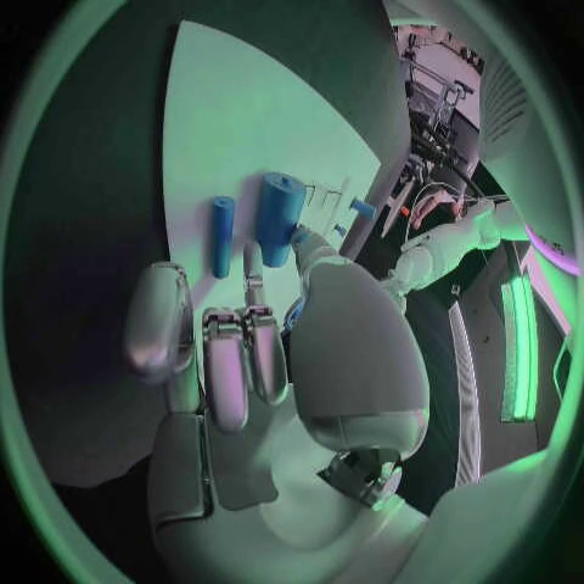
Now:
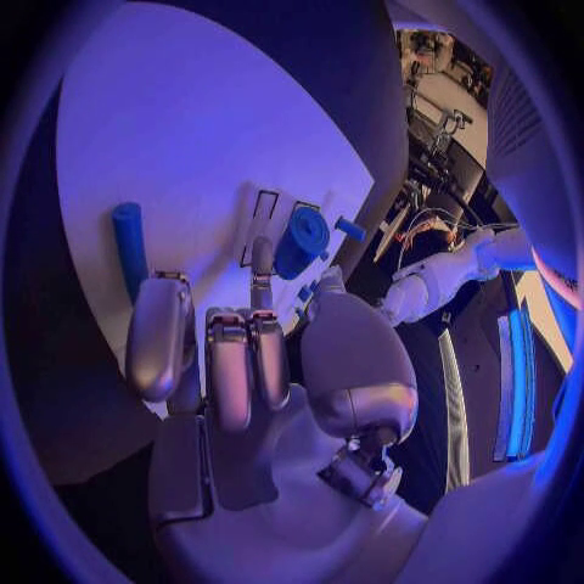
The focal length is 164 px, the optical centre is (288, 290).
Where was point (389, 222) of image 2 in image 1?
[395, 196]
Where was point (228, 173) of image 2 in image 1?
[282, 173]
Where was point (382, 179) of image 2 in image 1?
[387, 160]
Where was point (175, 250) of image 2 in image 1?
[243, 232]
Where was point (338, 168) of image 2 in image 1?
[353, 159]
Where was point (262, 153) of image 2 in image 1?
[303, 157]
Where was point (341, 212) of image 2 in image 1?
[354, 194]
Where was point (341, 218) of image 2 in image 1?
[354, 199]
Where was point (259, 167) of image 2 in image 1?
[301, 167]
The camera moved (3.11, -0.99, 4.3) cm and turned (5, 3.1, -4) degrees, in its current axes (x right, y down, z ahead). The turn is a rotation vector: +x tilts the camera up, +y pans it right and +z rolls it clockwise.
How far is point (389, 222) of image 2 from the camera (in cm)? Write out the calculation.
In image 1: (395, 196)
Lens distortion: too large to triangulate
Depth ~ 140.4 cm
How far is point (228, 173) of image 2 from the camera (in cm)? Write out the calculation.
In image 1: (282, 173)
Lens distortion: too large to triangulate
Depth ~ 9.0 cm
